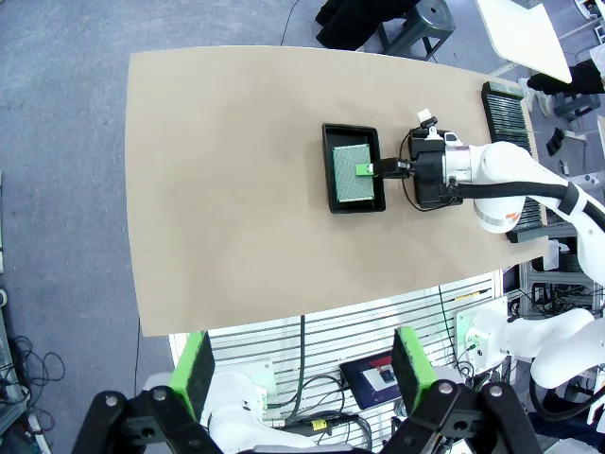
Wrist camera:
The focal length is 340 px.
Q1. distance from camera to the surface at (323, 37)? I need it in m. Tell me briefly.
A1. Around 1.60 metres.

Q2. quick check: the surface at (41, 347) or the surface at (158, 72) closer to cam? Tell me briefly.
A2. Going with the surface at (158, 72).

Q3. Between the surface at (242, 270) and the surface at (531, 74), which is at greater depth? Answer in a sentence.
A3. The surface at (531, 74) is further away.

